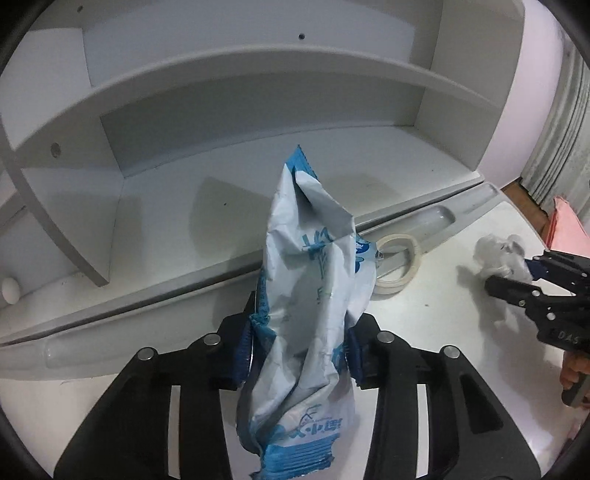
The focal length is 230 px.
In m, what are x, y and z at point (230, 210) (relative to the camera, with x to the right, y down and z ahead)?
(-0.061, -0.029, 0.204)

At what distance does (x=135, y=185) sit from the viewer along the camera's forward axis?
0.215 m

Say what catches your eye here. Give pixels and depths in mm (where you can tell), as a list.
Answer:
- white desk (68,406)
- tissue (494,251)
- crumpled blue-and-white snack wrapper (313,295): 96 mm

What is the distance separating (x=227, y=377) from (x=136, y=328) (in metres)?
0.122

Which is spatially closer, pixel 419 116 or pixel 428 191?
pixel 428 191

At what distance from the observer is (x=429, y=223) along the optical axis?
212 millimetres

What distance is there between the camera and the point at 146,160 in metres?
0.200

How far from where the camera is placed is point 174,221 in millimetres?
193

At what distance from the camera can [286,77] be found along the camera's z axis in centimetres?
20.1

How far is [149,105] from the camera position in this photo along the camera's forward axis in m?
0.159

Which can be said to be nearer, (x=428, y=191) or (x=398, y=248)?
(x=398, y=248)

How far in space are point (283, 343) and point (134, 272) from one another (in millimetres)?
151

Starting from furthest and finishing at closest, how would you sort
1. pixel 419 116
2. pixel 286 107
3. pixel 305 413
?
pixel 419 116
pixel 286 107
pixel 305 413

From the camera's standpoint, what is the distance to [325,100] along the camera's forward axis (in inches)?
9.48

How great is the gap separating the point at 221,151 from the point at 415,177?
24.7 cm

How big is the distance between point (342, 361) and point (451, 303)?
0.138m

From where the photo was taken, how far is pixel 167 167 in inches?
8.99

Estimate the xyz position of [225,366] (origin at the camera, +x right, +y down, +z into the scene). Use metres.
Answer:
(-0.025, 0.043, 0.067)
